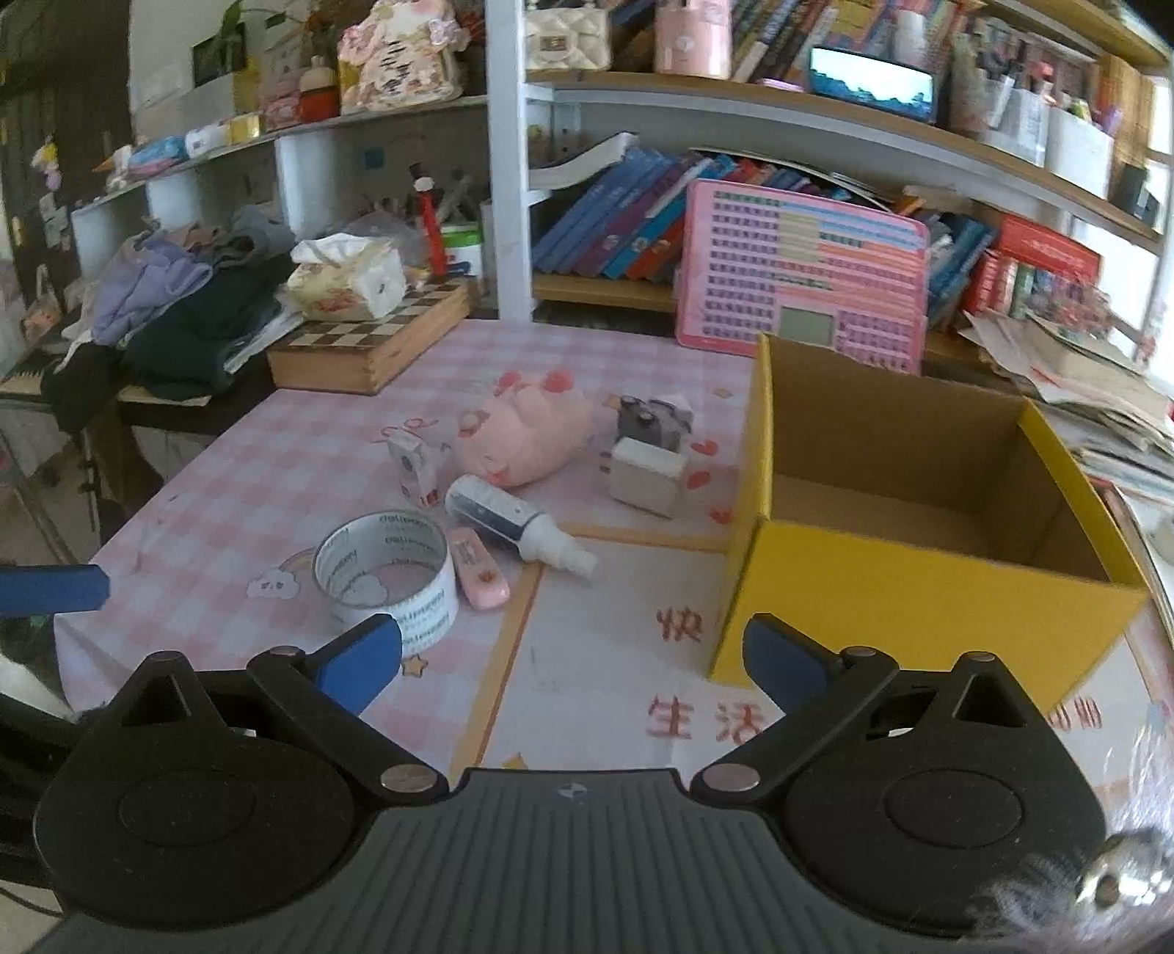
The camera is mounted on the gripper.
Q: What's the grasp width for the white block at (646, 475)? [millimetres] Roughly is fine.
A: About 53 millimeters
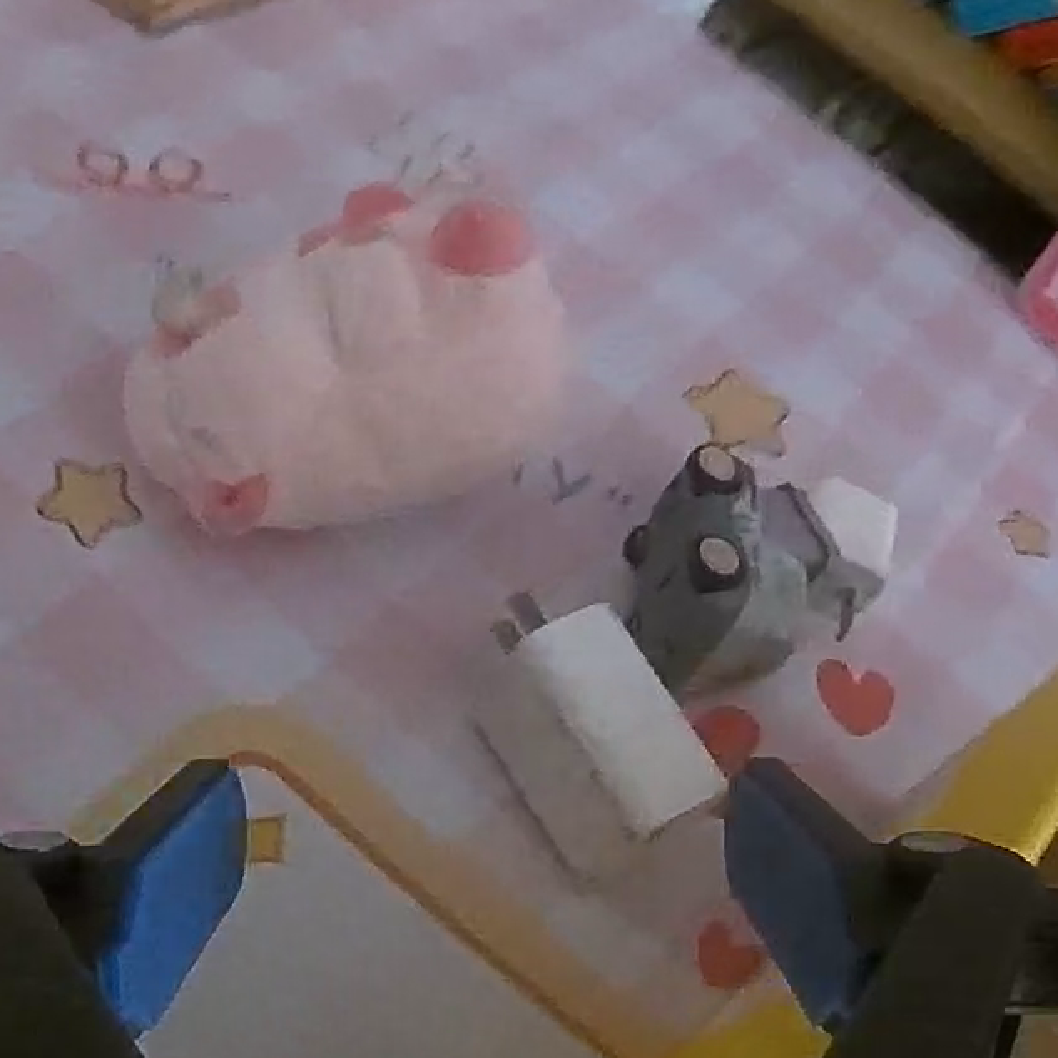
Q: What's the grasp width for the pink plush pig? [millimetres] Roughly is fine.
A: About 67 millimeters
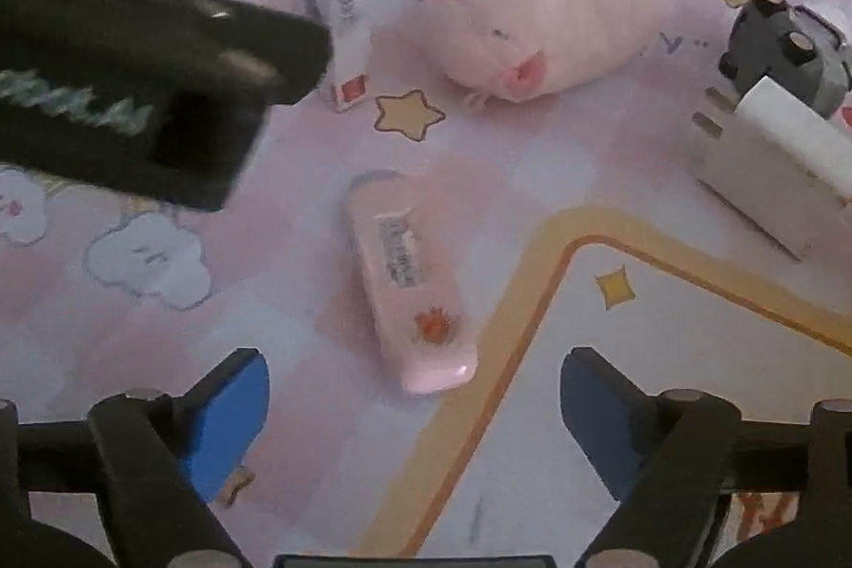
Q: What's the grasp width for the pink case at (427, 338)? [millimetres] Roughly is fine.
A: About 24 millimeters
